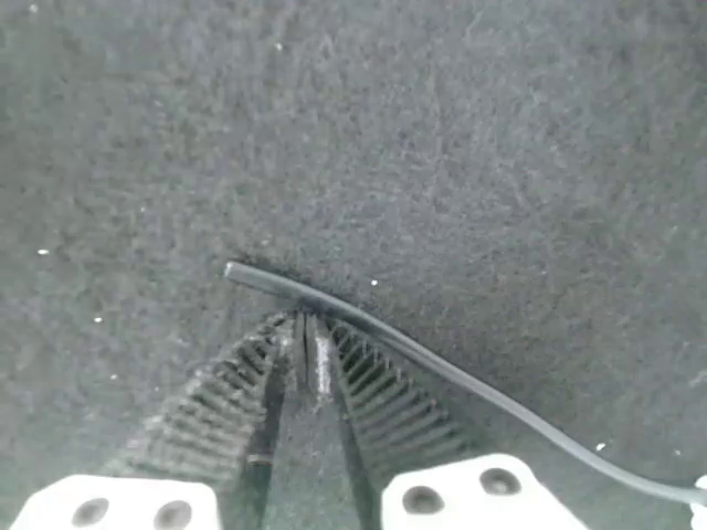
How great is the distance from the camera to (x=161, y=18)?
98 mm

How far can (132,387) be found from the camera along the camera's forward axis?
12.2cm

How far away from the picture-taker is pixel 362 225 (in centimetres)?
11.3

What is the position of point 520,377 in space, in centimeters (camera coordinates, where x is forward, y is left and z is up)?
(12.8, -4.4, -3.0)

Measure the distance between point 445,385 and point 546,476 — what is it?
4.2 centimetres

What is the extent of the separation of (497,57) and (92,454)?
0.134 m

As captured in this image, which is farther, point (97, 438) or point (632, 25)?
point (97, 438)

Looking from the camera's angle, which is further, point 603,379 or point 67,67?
point 603,379

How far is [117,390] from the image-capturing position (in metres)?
0.123

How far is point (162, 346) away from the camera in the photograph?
12.0 centimetres

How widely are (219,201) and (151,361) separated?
43 millimetres

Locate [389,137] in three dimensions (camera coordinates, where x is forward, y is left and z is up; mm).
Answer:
(108, -9, 26)

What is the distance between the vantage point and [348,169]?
109mm

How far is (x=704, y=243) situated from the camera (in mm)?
120

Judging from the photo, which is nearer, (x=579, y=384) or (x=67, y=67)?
(x=67, y=67)

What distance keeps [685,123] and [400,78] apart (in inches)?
2.53

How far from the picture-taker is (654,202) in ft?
0.380

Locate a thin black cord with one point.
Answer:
(444, 371)
